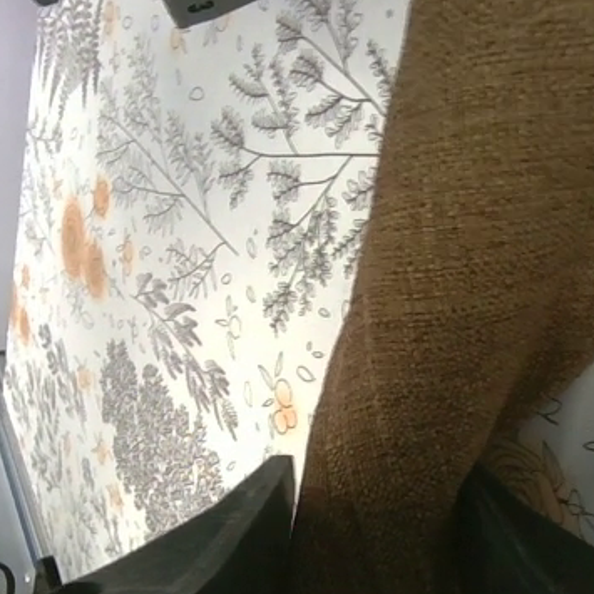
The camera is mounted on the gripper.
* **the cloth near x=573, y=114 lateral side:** Right
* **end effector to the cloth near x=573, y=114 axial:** 0.019 meters
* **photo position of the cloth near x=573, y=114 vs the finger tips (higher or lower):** Higher
